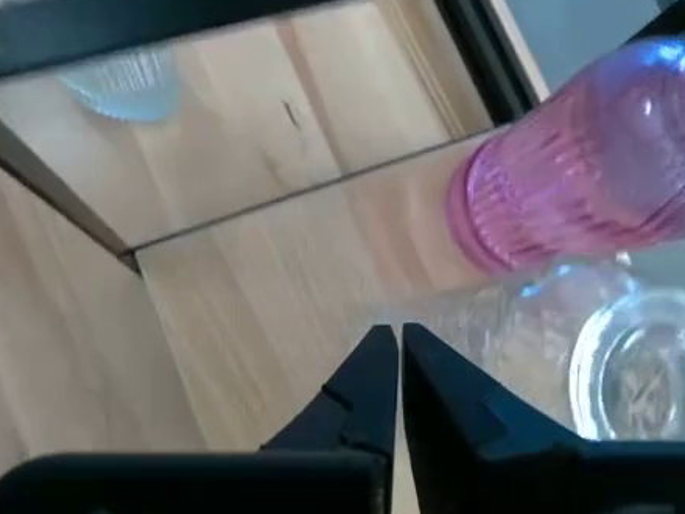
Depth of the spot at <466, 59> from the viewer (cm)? 28.8
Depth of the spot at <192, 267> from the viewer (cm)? 19.8
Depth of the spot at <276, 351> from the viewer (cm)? 19.9
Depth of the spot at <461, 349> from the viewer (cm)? 21.4
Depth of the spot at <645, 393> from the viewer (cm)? 23.4
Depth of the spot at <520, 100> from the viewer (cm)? 27.7
